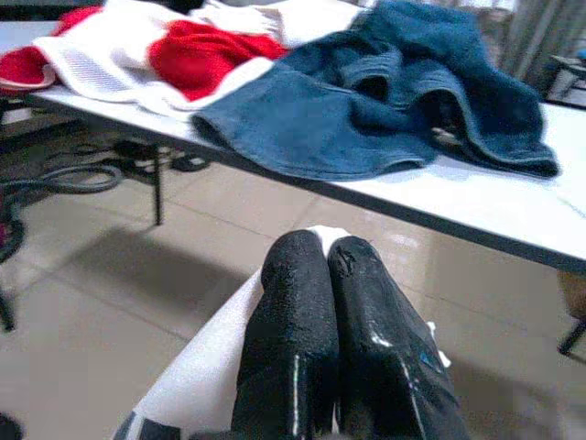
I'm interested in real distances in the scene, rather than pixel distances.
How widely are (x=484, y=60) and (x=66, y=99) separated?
1.591 feet

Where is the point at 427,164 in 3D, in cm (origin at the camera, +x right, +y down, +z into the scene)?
(14.3, -6.2, 40.7)

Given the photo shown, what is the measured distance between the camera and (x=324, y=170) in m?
0.345

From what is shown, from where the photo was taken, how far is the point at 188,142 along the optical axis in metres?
0.382

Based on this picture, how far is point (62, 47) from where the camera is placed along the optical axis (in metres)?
0.446

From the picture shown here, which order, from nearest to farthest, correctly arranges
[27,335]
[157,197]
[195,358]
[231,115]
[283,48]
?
[195,358] → [231,115] → [283,48] → [27,335] → [157,197]

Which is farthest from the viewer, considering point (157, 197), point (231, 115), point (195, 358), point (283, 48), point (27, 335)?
point (157, 197)

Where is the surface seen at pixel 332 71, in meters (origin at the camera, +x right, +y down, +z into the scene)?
(0.043, -0.179, 0.446)

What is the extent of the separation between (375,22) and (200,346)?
437 mm

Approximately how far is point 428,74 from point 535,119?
5.50 inches

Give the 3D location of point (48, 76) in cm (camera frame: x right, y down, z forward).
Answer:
(-30.3, -17.6, 45.0)

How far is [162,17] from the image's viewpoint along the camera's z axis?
528mm

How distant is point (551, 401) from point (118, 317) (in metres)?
1.141

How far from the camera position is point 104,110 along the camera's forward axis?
425mm

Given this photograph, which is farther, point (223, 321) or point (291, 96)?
point (291, 96)

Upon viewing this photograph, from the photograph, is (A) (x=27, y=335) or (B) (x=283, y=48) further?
(A) (x=27, y=335)

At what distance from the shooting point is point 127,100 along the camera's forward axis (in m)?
0.449

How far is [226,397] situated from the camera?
0.082m

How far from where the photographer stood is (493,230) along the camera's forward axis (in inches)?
12.26

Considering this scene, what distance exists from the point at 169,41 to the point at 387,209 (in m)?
0.308

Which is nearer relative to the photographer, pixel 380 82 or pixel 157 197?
pixel 380 82

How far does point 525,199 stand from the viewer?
1.207ft

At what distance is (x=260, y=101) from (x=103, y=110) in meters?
0.190
